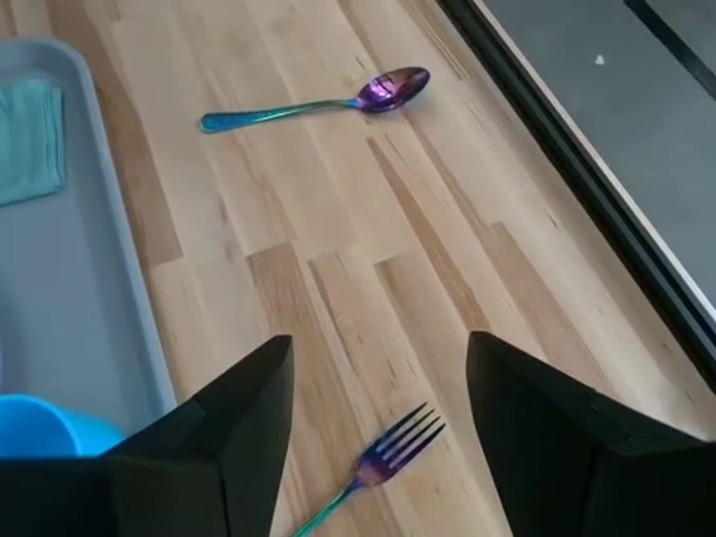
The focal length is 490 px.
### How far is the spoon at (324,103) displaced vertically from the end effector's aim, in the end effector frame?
Just 4.2 cm up.

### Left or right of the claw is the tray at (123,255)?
Going by the photo, left.

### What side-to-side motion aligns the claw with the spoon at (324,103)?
Probably 1.9 cm to the left.

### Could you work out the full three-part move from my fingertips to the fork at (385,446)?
The fingertips need to go 2.5 cm to the right, 17.1 cm down and 16.9 cm forward.

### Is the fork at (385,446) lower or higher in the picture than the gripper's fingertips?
In the picture, the fork at (385,446) appears lower than the gripper's fingertips.

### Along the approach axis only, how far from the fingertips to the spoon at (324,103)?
The spoon at (324,103): 37.0 cm.

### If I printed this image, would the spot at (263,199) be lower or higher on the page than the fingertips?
The spot at (263,199) is higher in the image.

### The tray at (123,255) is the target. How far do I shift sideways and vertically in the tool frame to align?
The alignment correction needed for the tray at (123,255) in the gripper frame is 16.8 cm to the left and 6.2 cm down.

